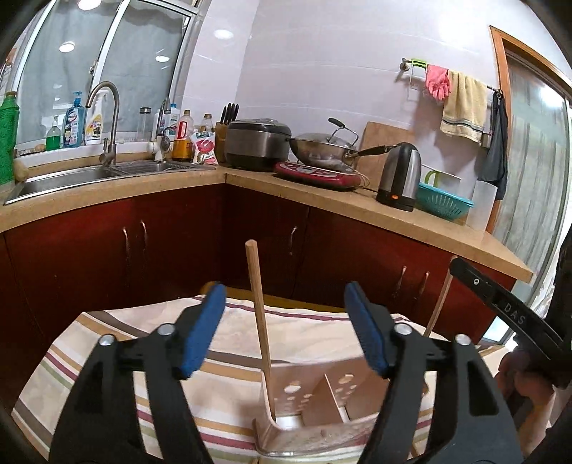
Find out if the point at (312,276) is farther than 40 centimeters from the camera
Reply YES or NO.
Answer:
YES
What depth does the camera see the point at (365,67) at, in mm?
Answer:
911 millimeters
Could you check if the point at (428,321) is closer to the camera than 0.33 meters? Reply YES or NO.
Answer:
NO
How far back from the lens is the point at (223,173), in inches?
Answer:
31.0 inches
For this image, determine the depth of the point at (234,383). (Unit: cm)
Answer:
25.4 centimeters
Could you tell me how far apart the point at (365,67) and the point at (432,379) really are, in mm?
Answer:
1352 millimeters
